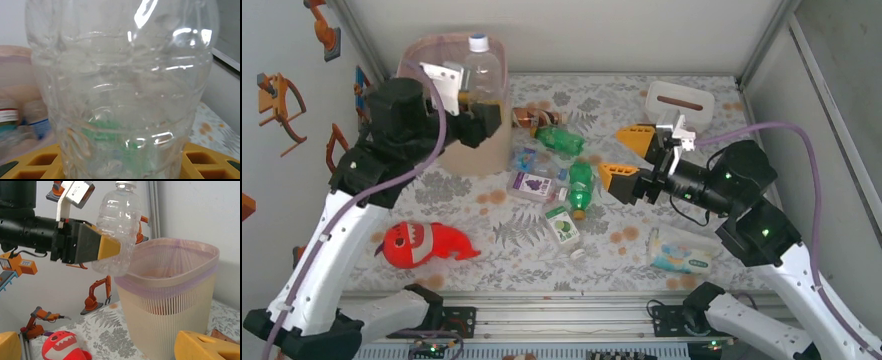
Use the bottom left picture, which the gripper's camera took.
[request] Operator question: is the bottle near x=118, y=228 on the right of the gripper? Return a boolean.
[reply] True
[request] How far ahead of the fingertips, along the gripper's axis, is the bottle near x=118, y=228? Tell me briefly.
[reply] 226 mm along the approach axis.
